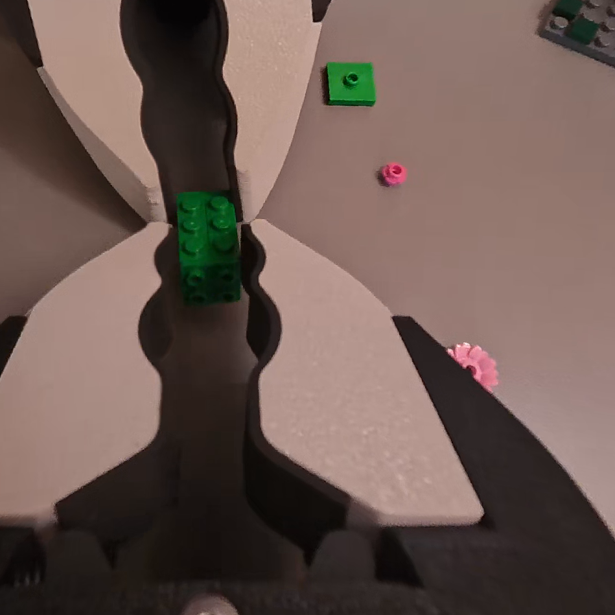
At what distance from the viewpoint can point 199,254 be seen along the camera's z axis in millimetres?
134

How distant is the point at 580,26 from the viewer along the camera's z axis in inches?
7.84

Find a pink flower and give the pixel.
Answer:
[475,364]

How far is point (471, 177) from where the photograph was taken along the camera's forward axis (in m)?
0.182

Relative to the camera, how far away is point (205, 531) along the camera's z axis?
139 millimetres

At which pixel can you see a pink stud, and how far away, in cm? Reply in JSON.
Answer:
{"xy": [393, 174], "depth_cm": 17.2}

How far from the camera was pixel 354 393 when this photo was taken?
8.4 centimetres

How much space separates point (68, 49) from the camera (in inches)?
4.46

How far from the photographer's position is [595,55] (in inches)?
7.98

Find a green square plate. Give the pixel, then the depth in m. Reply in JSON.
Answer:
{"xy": [350, 83], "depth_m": 0.178}
